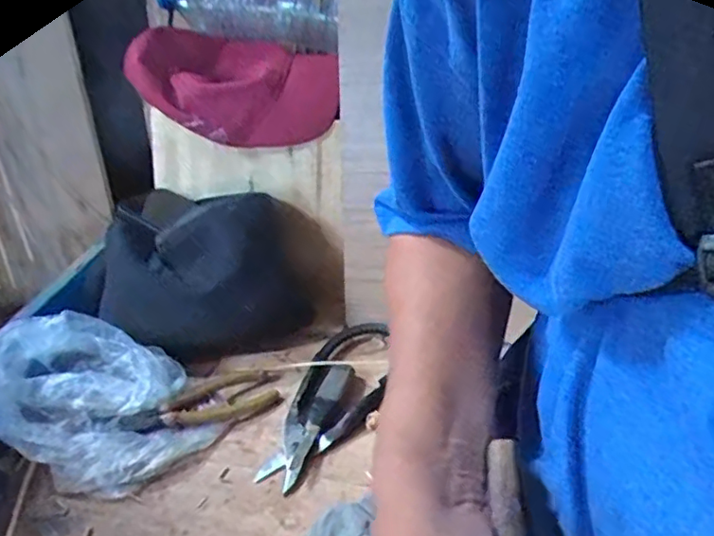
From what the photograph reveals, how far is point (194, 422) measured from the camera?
57.3 centimetres

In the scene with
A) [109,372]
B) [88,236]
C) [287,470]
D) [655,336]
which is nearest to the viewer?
[655,336]

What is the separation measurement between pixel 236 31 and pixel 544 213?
611 mm

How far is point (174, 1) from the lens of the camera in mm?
780

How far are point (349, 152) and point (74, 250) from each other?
0.56m

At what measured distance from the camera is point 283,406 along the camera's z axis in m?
0.60

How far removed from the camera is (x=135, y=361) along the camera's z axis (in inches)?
22.88

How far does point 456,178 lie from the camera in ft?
1.07

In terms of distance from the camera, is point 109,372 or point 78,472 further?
point 109,372

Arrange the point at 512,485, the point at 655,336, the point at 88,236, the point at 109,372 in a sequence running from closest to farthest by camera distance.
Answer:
1. the point at 655,336
2. the point at 512,485
3. the point at 109,372
4. the point at 88,236

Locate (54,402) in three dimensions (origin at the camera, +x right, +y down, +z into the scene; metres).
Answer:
(-0.282, 0.126, 0.557)

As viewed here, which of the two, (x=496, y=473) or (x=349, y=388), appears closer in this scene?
(x=496, y=473)

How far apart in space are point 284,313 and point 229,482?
0.853 ft

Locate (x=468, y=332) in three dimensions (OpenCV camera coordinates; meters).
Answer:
(0.062, 0.036, 0.332)

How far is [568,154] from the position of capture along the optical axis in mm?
236

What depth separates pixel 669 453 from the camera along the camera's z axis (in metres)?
0.23

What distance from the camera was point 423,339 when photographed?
32.5 centimetres

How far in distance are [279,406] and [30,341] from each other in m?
0.25

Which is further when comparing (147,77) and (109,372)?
(147,77)

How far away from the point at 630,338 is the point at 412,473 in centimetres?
11.1

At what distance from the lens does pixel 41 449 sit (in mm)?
529

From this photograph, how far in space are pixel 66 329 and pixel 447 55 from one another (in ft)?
1.61

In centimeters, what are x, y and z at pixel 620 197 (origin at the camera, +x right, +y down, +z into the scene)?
(9.6, -2.6, 21.7)
